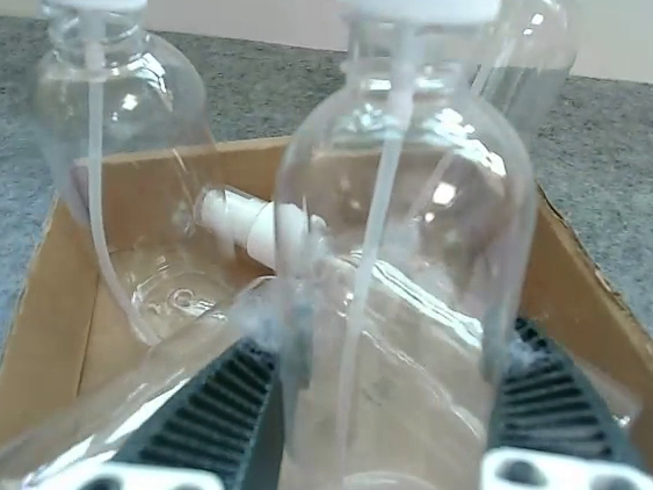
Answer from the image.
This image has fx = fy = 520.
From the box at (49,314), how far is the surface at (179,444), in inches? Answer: 3 inches
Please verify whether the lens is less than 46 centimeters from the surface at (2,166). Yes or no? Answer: Yes
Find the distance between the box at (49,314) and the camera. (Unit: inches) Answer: 6 inches
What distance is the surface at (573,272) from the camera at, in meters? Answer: 0.15 meters
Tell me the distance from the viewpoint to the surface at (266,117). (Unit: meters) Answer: 0.26 meters
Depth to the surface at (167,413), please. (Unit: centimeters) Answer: 9 centimeters
